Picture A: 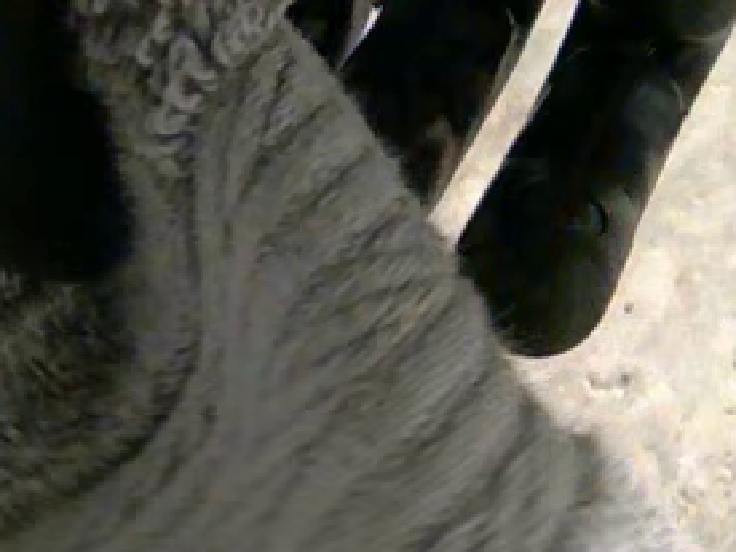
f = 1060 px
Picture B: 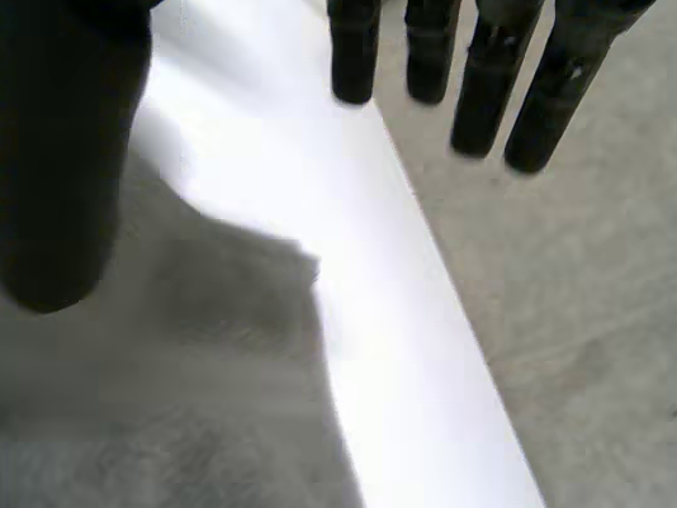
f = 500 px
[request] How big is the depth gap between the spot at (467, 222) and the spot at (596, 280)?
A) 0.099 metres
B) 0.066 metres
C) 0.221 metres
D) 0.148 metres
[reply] A
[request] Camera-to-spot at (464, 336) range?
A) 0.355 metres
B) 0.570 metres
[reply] B
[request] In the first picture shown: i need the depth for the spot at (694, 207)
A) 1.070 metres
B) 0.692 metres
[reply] B
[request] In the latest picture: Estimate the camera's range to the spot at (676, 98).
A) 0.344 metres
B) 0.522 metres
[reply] B
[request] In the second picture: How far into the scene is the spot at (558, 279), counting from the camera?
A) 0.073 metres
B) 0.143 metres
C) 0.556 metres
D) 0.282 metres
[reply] C
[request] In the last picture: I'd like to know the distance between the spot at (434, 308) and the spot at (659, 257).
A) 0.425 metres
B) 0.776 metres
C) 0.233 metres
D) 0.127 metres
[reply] C
